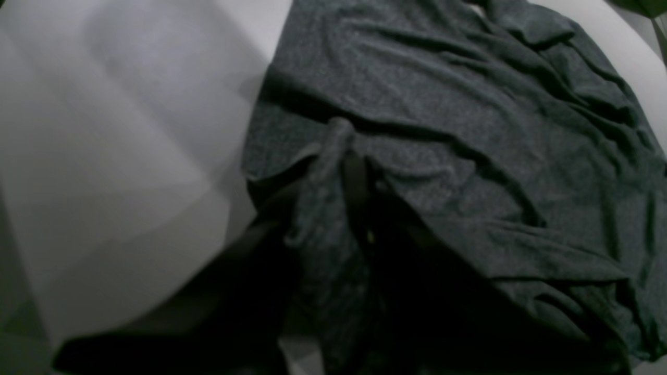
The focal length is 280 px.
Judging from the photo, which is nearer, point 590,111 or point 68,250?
point 68,250

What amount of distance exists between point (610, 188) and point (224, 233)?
435 mm

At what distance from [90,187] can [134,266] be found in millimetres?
60

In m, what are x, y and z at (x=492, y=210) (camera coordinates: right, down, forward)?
(0.152, 0.019, 0.279)

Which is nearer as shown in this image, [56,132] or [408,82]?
[56,132]

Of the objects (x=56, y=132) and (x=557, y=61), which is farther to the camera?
(x=557, y=61)

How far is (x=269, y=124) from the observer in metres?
0.230

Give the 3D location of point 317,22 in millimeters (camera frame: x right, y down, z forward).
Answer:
(-20, -156, 261)

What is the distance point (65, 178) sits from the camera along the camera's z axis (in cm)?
18.3

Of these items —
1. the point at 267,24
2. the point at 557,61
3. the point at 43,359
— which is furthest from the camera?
the point at 557,61

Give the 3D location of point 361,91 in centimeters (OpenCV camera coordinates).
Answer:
(2.1, -9.2, 26.3)

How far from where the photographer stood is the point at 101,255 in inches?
7.12

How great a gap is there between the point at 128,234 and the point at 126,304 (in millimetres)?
45

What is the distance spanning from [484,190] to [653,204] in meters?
0.275

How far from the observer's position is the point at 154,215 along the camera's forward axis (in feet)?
0.636

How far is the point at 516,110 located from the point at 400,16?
16.4 centimetres

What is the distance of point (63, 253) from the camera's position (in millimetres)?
175

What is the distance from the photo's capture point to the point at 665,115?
0.418 metres

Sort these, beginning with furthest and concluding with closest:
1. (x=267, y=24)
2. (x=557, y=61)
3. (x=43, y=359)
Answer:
(x=557, y=61) → (x=267, y=24) → (x=43, y=359)

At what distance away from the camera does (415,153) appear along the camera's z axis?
0.265 m

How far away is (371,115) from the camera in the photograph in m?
0.257

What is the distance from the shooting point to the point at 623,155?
14.04 inches

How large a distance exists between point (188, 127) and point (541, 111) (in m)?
0.369
